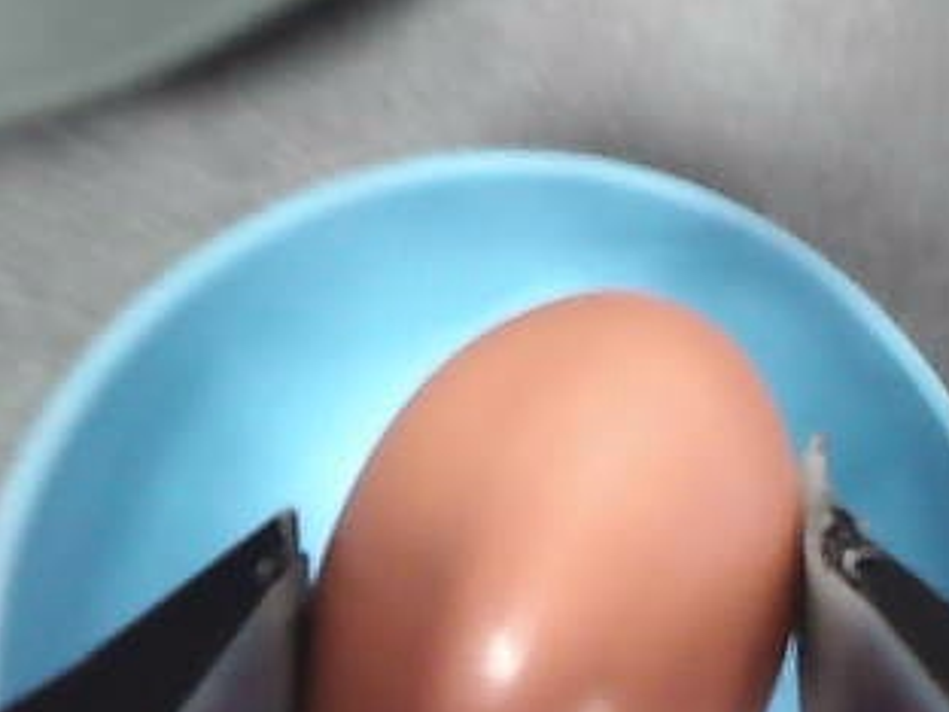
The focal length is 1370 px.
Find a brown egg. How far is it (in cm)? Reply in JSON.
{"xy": [552, 603], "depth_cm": 11.1}
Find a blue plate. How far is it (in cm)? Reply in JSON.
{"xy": [235, 400], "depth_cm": 18.1}
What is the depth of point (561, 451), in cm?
11.7
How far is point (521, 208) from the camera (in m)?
0.171
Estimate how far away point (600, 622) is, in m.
0.111
